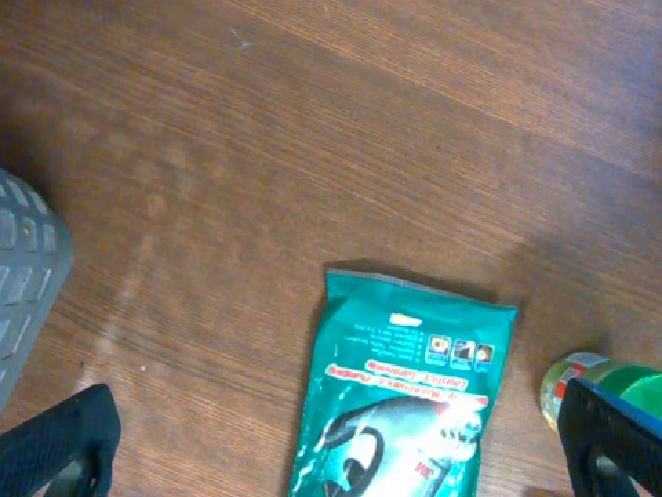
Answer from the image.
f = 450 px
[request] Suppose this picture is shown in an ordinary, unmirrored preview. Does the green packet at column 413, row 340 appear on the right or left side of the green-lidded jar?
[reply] left
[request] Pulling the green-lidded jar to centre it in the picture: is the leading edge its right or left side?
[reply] left
